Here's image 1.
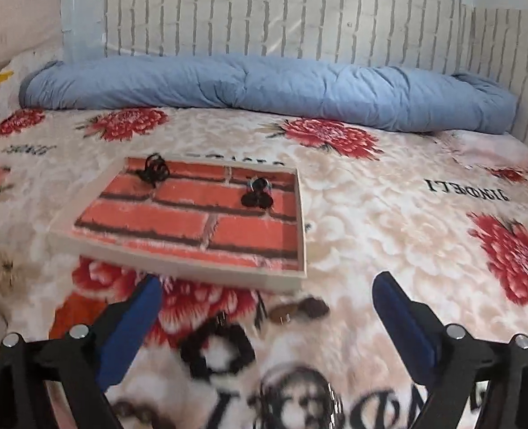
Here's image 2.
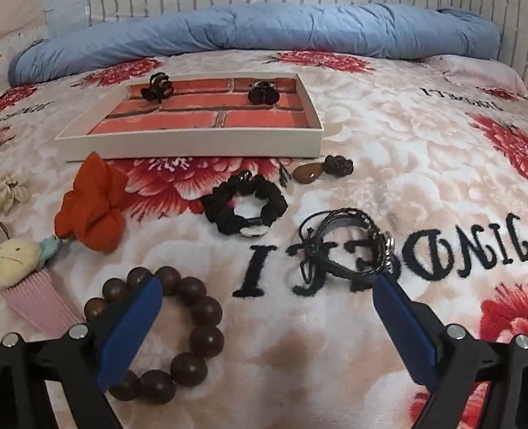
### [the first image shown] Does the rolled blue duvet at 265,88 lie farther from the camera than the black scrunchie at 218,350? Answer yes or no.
yes

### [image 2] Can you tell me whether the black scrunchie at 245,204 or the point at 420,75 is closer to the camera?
The black scrunchie at 245,204, I think.

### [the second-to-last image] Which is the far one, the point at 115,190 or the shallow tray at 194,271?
The point at 115,190 is more distant.

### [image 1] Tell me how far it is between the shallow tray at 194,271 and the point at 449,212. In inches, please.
I'd say 17.8 inches.

